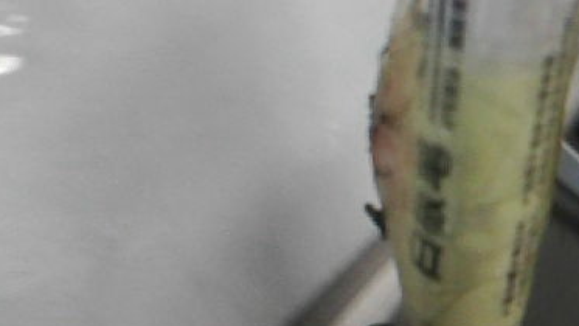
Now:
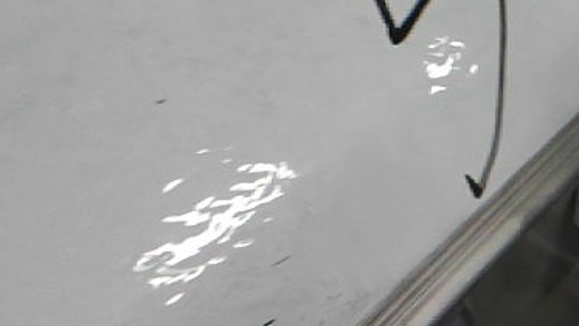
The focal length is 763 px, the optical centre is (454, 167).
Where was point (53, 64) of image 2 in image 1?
out of view
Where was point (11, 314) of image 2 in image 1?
out of view
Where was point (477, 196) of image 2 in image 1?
hidden
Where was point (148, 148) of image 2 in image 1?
out of view
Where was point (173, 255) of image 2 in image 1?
out of view
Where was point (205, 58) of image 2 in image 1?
out of view
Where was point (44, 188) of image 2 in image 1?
out of view
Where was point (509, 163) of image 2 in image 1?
hidden
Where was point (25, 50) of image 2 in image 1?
out of view
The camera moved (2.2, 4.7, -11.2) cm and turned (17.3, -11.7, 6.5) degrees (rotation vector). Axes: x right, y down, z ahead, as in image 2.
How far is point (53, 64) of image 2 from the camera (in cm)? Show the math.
In image 1: out of view, so can't triangulate
Estimated depth ≈ 20.2 cm
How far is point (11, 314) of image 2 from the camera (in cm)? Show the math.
In image 1: out of view, so can't triangulate
Estimated depth ≈ 19.1 cm
